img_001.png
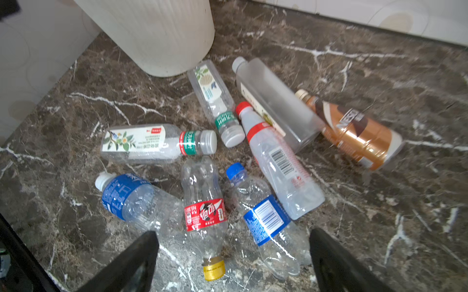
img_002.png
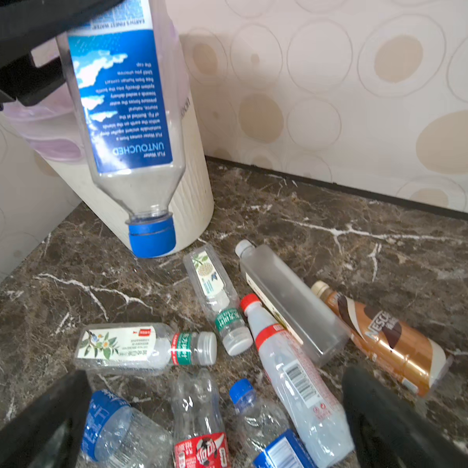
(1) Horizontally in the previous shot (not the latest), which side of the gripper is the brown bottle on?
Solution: Right.
